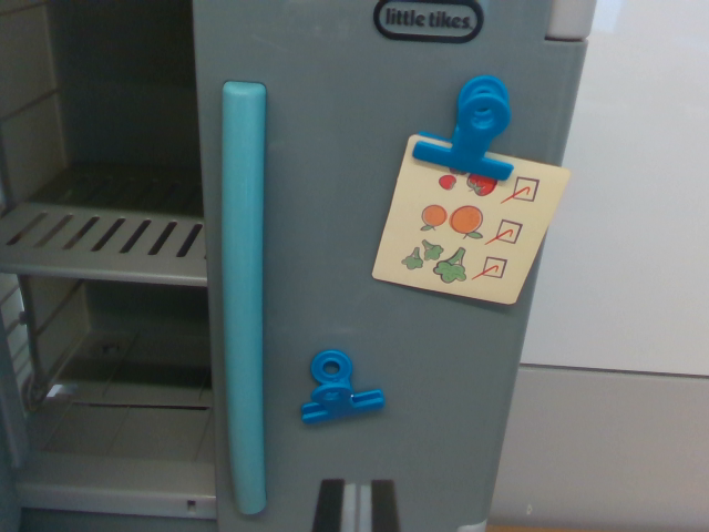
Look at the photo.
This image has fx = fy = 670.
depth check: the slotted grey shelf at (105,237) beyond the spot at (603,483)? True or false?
false

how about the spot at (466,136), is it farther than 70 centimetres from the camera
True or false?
false

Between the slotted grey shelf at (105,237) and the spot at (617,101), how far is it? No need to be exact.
approx. 37 centimetres

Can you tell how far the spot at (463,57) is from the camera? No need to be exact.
approx. 31 centimetres

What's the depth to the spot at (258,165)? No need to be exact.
approx. 31 centimetres

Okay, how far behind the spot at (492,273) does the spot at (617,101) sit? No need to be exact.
approx. 12 centimetres

